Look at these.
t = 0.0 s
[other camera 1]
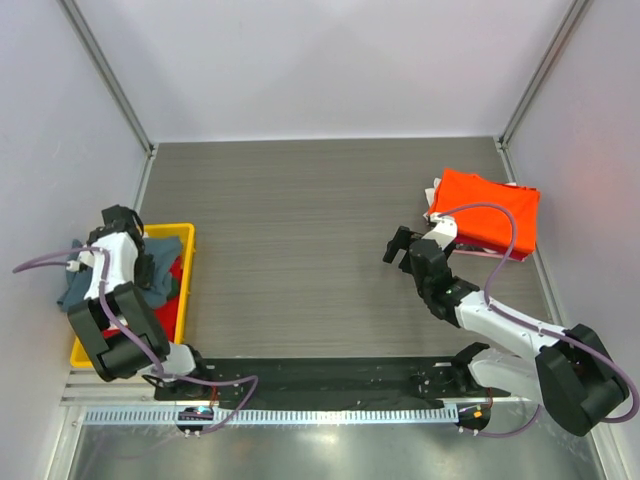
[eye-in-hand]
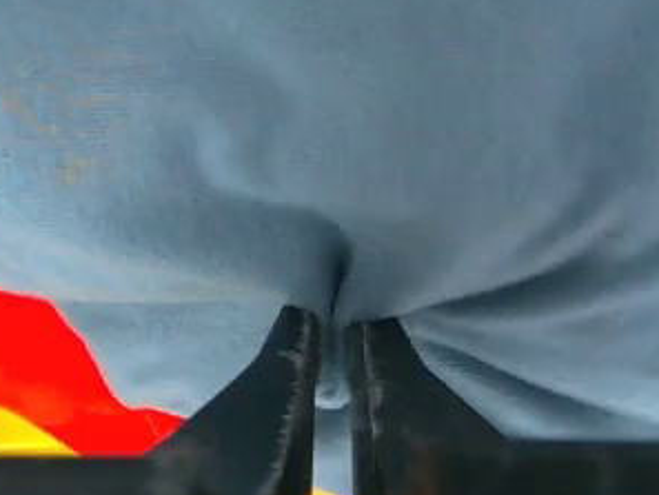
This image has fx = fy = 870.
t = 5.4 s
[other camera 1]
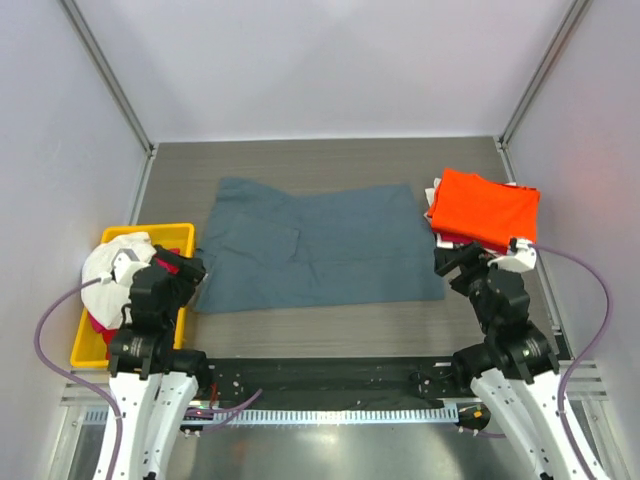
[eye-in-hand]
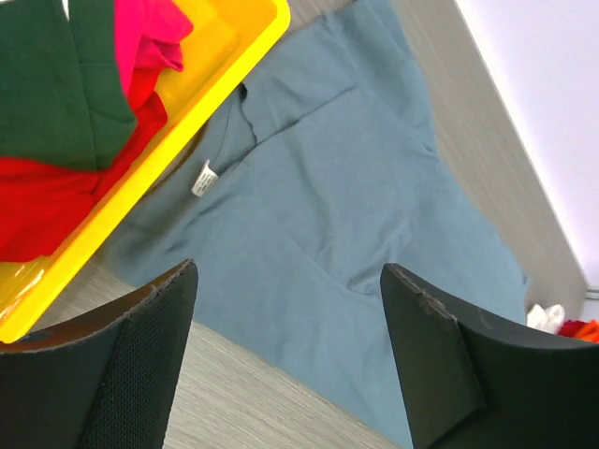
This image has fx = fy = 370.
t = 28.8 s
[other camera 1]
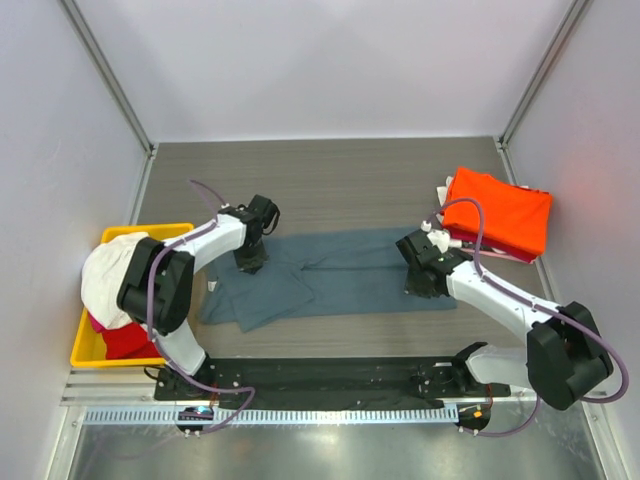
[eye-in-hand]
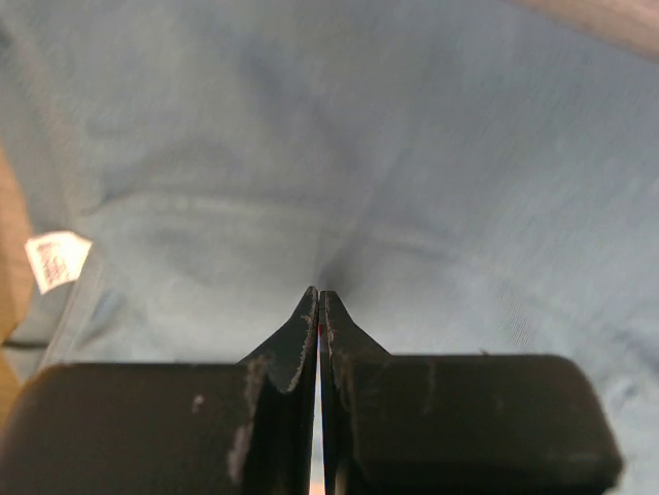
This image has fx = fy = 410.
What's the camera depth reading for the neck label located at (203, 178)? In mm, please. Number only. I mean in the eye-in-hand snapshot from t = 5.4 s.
309
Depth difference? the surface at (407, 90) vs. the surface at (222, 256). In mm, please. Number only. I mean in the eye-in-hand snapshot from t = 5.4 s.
152
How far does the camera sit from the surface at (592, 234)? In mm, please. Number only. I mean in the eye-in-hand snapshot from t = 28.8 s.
138
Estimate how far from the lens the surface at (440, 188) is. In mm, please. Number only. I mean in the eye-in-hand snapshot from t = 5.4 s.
517
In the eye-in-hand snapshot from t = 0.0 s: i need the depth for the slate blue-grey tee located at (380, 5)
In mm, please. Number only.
106
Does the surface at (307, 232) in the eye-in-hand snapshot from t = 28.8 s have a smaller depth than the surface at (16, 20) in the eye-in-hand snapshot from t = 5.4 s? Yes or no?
yes
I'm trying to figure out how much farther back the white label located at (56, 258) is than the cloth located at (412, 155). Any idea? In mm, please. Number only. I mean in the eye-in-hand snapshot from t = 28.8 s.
37
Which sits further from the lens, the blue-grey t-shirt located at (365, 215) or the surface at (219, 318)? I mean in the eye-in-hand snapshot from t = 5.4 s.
blue-grey t-shirt located at (365, 215)
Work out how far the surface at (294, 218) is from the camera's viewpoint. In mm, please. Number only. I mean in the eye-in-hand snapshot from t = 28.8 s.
148
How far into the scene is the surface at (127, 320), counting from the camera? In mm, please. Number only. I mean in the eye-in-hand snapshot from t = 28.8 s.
176
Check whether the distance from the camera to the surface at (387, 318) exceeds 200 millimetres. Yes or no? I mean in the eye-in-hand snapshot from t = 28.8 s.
no
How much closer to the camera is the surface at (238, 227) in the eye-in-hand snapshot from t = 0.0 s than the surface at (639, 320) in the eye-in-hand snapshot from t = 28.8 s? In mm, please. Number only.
24
